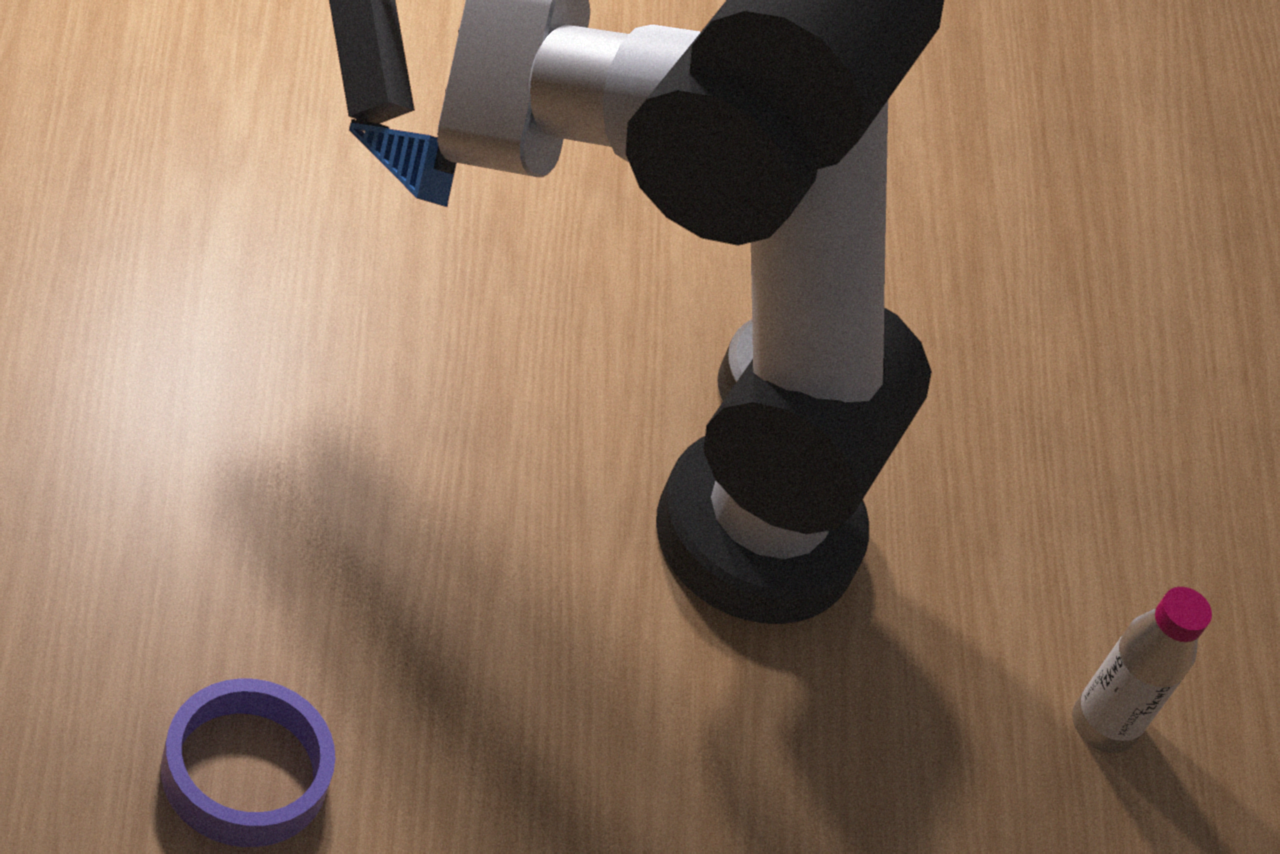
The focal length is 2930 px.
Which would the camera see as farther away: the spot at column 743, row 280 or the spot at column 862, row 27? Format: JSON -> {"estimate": "spot at column 743, row 280"}
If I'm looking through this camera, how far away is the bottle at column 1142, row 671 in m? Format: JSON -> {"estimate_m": 1.7}
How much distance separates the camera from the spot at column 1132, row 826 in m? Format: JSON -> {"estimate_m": 1.7}
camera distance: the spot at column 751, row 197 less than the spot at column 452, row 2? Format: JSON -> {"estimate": true}
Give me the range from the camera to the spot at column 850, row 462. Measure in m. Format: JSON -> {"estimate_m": 1.6}
